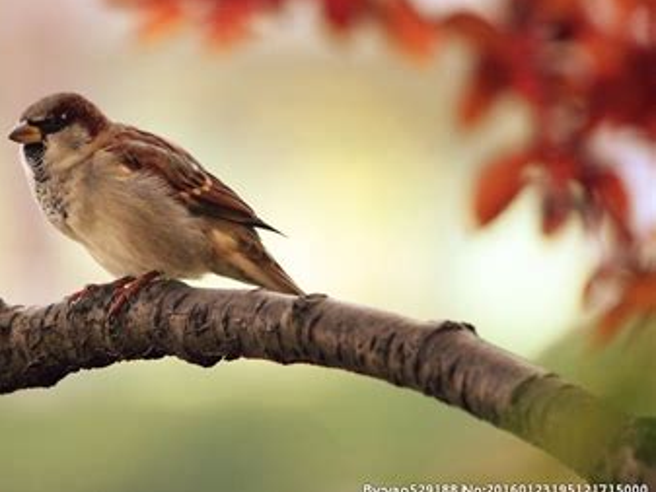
If you stretched a string from point (197, 251) straight to the sparrow at (137, 199), how long would it be in m?
0.033 m.
How far from the camera would you say the sparrow at (137, 199) is in m?
0.769 m.
From this vantage point, how far off is point (596, 140) in m?
0.759 m.
Need depth of point (619, 240) from the camera. (in m)
0.731 m.
How much distance separates the camera from point (154, 240) in m?
0.752 m.
What's the camera's distance to point (197, 251) in m?
0.758 m.
Any idea how far point (596, 140) is from point (619, 240) in m?
0.047 m.
